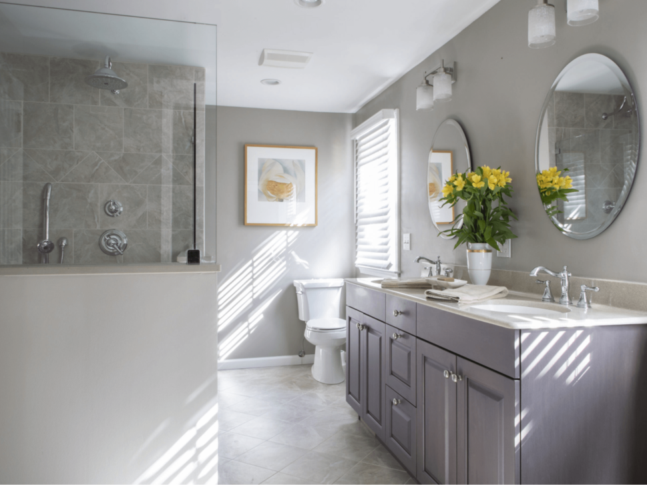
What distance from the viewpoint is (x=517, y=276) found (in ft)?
6.80

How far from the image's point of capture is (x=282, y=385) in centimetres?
358

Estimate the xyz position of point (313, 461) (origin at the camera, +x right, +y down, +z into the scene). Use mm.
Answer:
(-54, 1162, 2353)

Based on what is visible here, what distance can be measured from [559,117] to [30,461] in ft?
8.06

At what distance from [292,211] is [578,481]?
313cm

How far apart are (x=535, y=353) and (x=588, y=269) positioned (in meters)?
0.58

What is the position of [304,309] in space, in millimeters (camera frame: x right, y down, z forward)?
(-166, 594, 3918)

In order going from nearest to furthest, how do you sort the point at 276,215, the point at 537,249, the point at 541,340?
1. the point at 541,340
2. the point at 537,249
3. the point at 276,215

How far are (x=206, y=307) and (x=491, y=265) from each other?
1344 mm

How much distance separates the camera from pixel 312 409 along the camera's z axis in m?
3.08

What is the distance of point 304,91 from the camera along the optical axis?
3633 millimetres

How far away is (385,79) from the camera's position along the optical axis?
3.38 meters

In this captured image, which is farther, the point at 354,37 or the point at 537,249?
the point at 354,37

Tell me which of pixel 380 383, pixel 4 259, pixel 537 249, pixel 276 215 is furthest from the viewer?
pixel 276 215

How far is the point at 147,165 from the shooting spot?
187 centimetres

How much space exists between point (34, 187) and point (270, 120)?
103 inches

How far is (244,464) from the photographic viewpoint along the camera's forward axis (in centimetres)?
233

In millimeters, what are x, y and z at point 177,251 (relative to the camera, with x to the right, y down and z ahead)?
(-616, 37, 1865)

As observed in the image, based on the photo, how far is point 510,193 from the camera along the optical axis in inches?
85.2

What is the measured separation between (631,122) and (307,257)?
2978 mm

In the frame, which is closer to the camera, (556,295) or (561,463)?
(561,463)

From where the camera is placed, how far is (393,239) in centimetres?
341

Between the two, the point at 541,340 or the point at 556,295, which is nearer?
the point at 541,340
